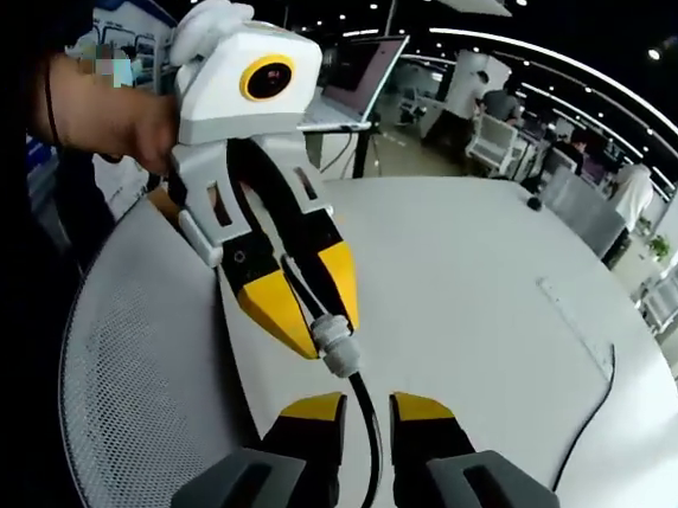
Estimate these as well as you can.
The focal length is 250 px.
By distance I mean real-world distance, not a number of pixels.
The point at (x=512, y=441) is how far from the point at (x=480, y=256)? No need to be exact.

That's roughly 0.36 m.

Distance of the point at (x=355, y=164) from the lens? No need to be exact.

0.75 m, roughly.

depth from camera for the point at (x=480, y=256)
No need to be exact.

About 0.45 m from the camera.

